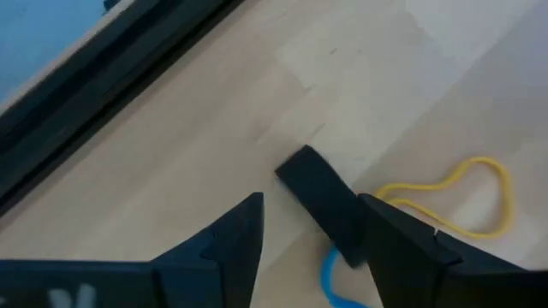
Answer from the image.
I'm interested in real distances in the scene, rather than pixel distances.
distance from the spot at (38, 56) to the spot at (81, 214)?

6.9 cm

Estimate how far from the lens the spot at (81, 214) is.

11.9 cm

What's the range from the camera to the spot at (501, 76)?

13.8 cm

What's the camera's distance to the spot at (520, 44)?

13.9 cm

